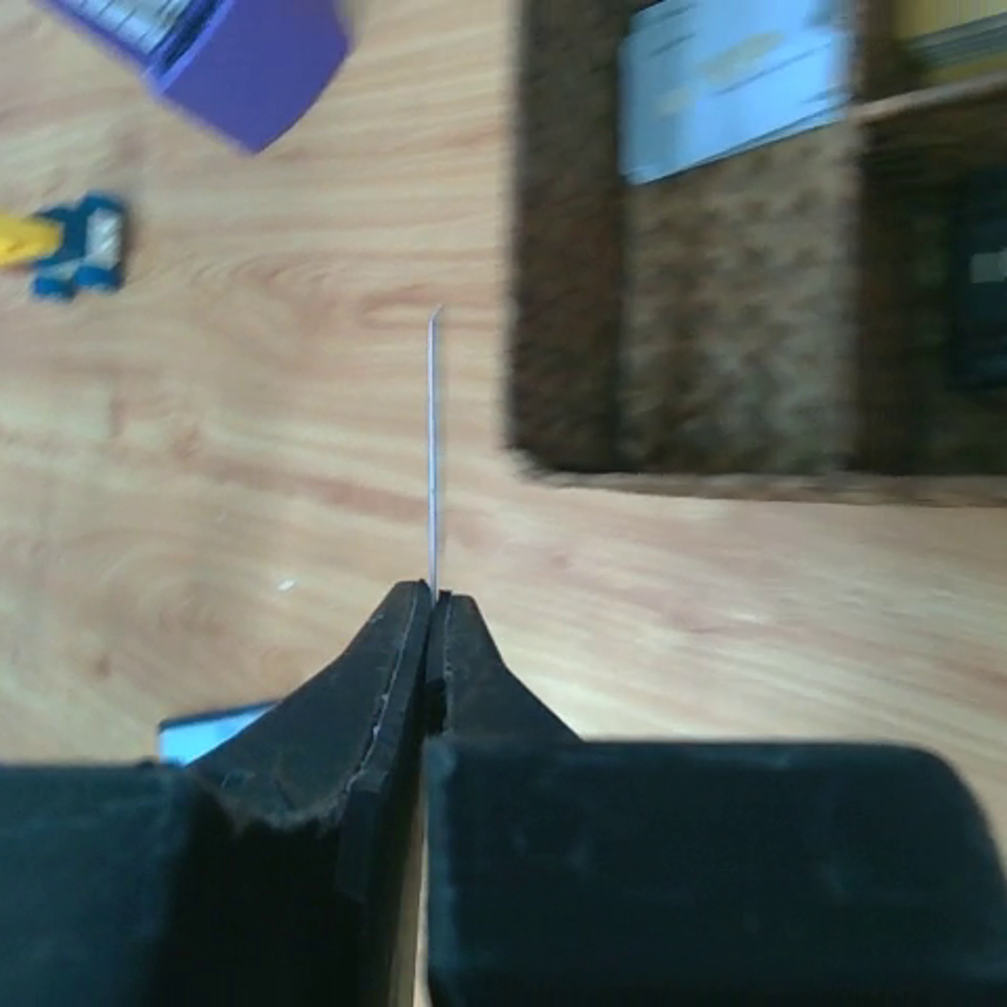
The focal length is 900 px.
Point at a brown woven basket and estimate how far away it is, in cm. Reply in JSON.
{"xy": [729, 368], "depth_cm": 32.4}
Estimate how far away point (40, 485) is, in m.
0.665
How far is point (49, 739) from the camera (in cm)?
64.3
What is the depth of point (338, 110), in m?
0.472
